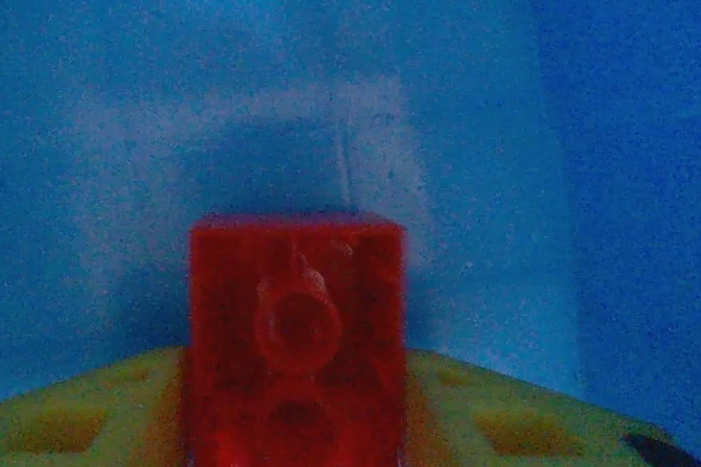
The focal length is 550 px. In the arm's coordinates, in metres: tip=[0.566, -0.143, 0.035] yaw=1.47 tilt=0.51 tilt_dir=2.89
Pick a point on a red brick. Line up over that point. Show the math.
Red brick: at (296, 331)
Where the gripper would land: (291, 377)
Error right in the image ≈ 0.000 m
Error up in the image ≈ 0.010 m
Image right, in the arm's axes = (cos(yaw), sin(yaw)) = (cos(1.47), sin(1.47)) = (0.101, 0.995)
Image up, in the arm's axes = (-sin(yaw), cos(yaw)) = (-0.995, 0.101)
Move = error right · image right + error up · image up = 0.000 · (0.101, 0.995) + 0.010 · (-0.995, 0.101) = (-0.010, 0.001) m
New position = tip + move = (0.566, -0.143) + (-0.010, 0.001) = (0.556, -0.142) m
Distance to move = √((-0.010)² + 0.001²) = 0.010 m
Lined up before moving (within 0.02 m)? 0.010 < 0.02, so yes
